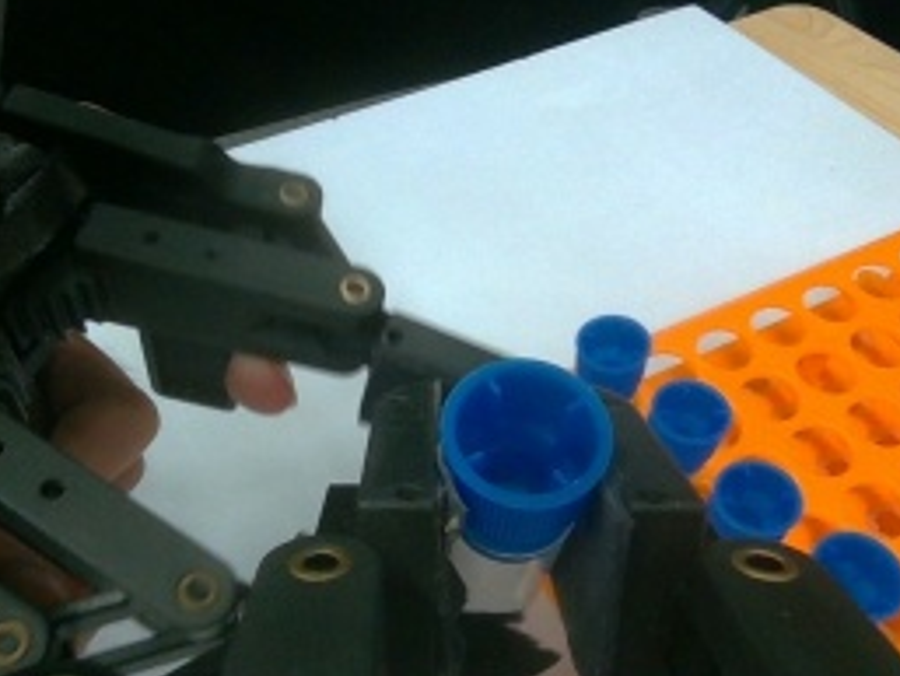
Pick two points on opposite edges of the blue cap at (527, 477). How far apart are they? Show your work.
Real size ≈ 2.3 cm
Opposite edges: (527, 362), (527, 558)
Apparent size = 558 − 362 = 196 px
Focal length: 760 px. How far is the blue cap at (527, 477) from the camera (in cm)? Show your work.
Distance = focal length × real size ÷ apparent size = 760 × 2.3 ÷ 196 = 8.9 cm
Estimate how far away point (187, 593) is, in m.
0.102
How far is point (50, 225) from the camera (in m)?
0.124
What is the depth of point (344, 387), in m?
0.315
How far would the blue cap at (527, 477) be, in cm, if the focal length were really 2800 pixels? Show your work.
Distance = focal length × real size ÷ apparent size = 2800 × 2.3 ÷ 196 = 32.9 cm
